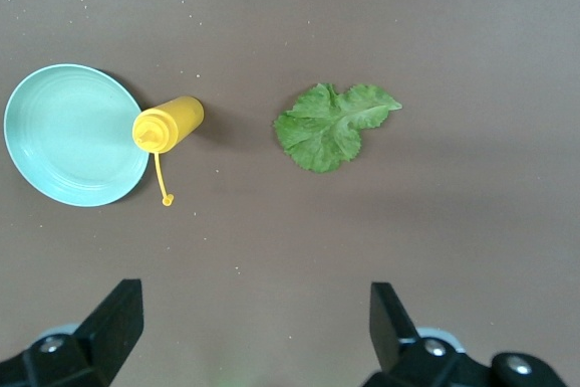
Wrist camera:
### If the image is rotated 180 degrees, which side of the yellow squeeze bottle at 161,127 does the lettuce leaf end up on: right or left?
left

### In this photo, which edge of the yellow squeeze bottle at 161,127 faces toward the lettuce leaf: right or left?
right

